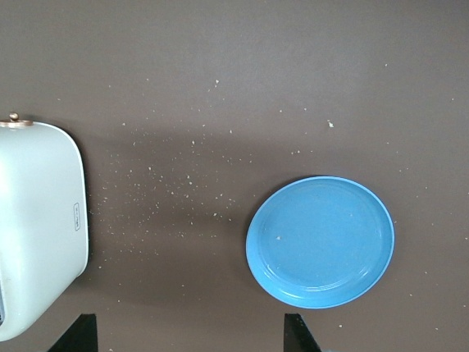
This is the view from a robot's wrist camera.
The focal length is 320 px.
Q1. What distance lies between the white toaster and the tips of the gripper? Measure in mm.
A1. 228 mm

Q2. The round blue plate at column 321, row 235 left of the gripper?
A2. Nope

Q3. Approach-axis distance from fingertips to the round blue plate, please. Measure in mm.
A3. 282 mm

